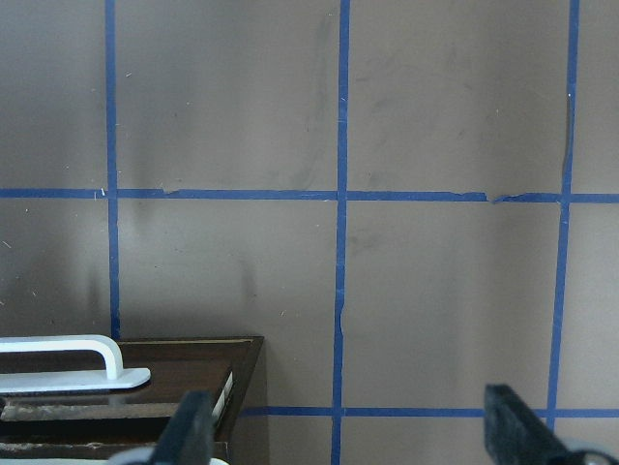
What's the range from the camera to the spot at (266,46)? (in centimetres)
46.4

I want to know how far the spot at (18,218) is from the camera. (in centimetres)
48.1

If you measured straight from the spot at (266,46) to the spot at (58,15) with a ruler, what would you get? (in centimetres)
21.7

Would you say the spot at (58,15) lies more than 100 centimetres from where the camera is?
No

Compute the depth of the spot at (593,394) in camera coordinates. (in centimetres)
49.6

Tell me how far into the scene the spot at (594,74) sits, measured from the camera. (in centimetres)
46.6

